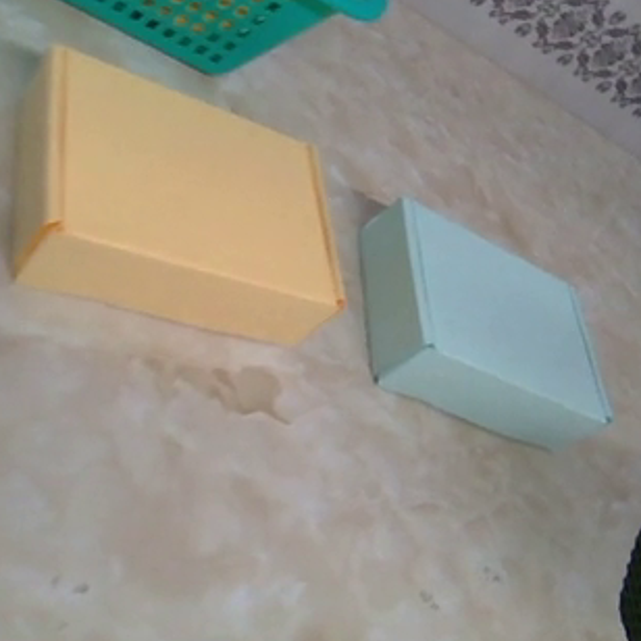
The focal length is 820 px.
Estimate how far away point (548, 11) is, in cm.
71.8
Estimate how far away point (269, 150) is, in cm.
41.6
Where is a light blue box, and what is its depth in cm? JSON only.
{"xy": [477, 334], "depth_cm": 44.3}
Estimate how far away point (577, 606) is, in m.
0.444
